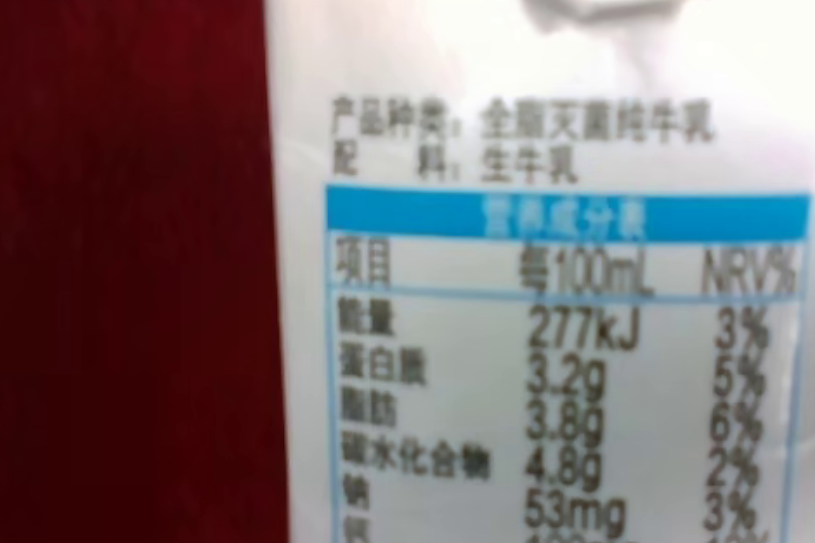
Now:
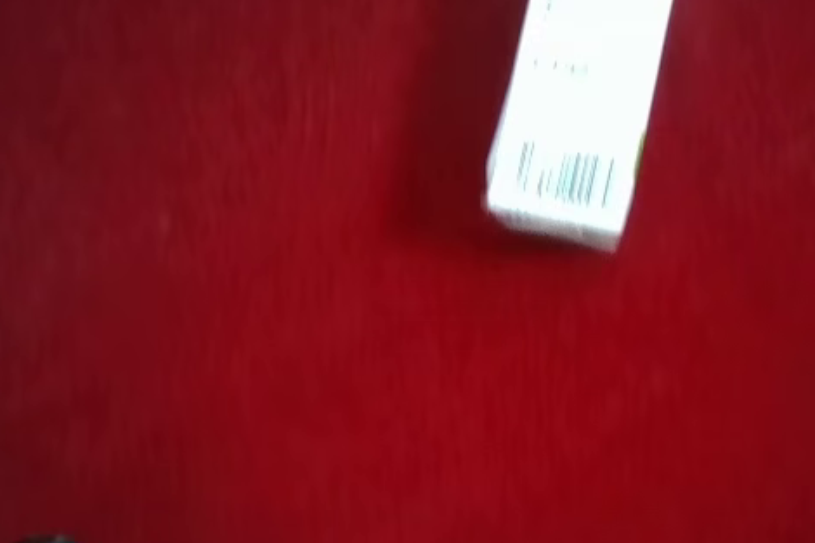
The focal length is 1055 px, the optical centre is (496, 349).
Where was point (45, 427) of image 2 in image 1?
out of view
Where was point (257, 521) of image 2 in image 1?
out of view
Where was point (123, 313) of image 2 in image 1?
out of view
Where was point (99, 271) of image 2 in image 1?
out of view
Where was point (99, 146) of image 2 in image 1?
out of view
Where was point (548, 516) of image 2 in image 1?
out of view
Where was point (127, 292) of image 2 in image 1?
out of view
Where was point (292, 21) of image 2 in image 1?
out of view
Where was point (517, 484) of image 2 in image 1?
out of view
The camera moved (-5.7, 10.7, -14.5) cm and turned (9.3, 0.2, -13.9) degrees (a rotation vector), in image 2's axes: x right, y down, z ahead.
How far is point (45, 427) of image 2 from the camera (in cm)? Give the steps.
In image 1: out of view, so can't triangulate
Depth ~ 37.6 cm
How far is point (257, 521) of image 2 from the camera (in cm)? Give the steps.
In image 1: out of view, so can't triangulate
Depth ~ 37.4 cm
